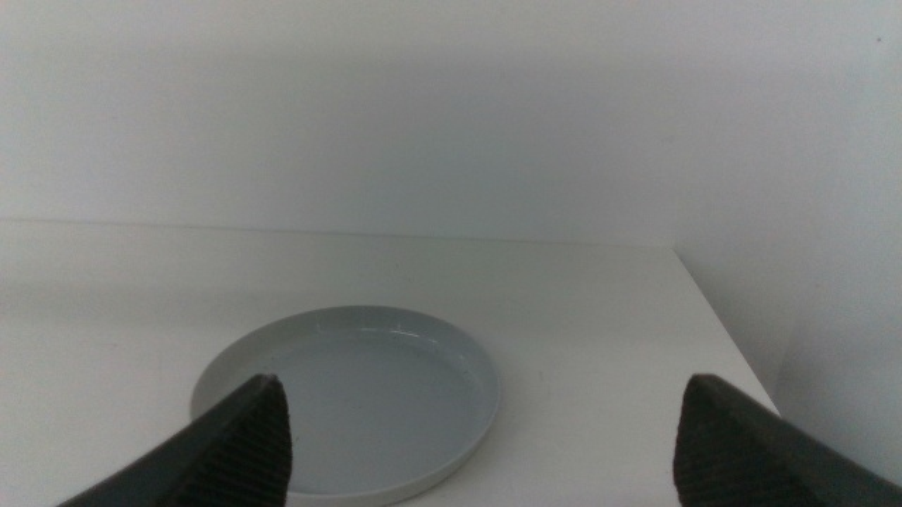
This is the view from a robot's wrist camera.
Distance the end effector must still advance to draw even with the grey bowl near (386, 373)? [centimetres]
27.9

So is the grey bowl left of the fingers, or right of them?
left

